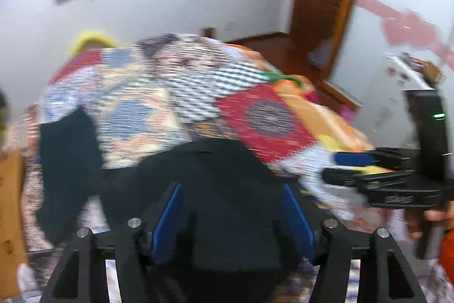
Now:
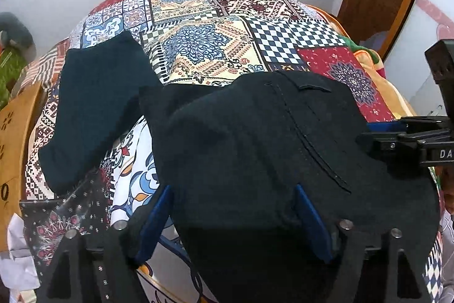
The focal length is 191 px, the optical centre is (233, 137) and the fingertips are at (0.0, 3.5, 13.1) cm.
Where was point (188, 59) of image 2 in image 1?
[118, 139]
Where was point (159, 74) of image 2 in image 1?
[101, 151]
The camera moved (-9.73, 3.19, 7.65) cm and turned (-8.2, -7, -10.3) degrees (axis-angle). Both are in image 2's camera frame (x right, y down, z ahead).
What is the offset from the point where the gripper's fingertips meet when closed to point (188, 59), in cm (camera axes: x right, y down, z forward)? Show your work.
Match in image 1: (118, 139)
Lens distortion: too large to triangulate
Estimated depth ≈ 23.2 cm
Right of the camera ≈ -5.9 cm
Down from the camera ≈ -10.3 cm
Offset = (right, down, depth) - fingertips = (-5.9, -10.3, 23.2) - (0.0, 3.5, 13.1) = (-5.9, -13.8, 10.1) cm
Between the fingers? no
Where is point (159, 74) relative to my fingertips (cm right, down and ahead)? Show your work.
Match in image 1: (101, 151)
Lens distortion: too large to triangulate
Estimated depth ≈ 25.5 cm
Right of the camera ≈ -11.0 cm
Down from the camera ≈ -9.2 cm
Offset = (right, down, depth) - fingertips = (-11.0, -9.2, 25.5) - (0.0, 3.5, 13.1) = (-11.0, -12.7, 12.4) cm
Between the fingers? no
